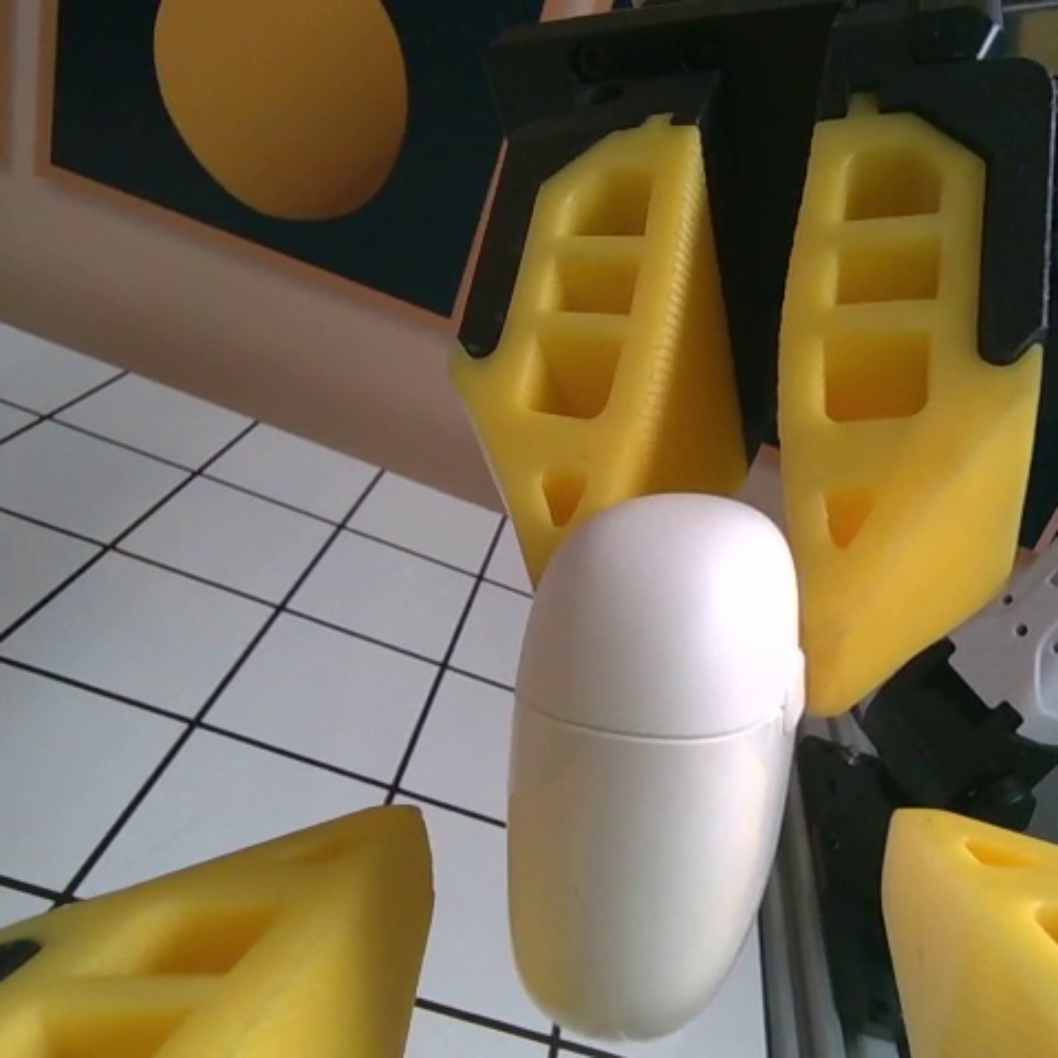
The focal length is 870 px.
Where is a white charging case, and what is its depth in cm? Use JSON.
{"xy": [660, 684], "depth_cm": 6.2}
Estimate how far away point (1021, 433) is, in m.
0.09
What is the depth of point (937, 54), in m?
0.10
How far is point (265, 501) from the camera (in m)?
0.58
